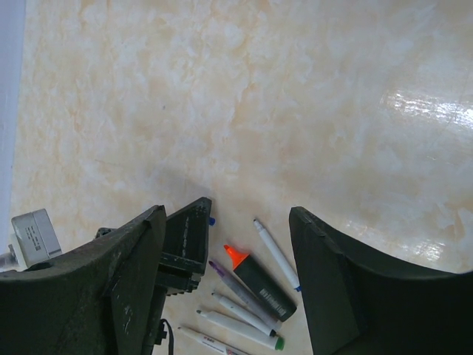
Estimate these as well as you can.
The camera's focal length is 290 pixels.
What's the distance from the claw tips to the pen barrel near 275,299?
(A) 196.2 cm
(B) 89.3 cm
(C) 40.7 cm
(D) 18.5 cm
Answer: (D)
How far are you from the white pen near 239,310? Measure from the fingertips.
(A) 21.9 cm
(B) 35.7 cm
(C) 13.4 cm
Answer: (A)
Compute the lateral displacement of the orange cap near 237,257 from the center of the fingertips. Report lengths in cm.
Answer: 0.5 cm right
What's the camera's distance to the orange cap near 237,257?
(A) 31.5 cm
(B) 15.3 cm
Answer: (A)
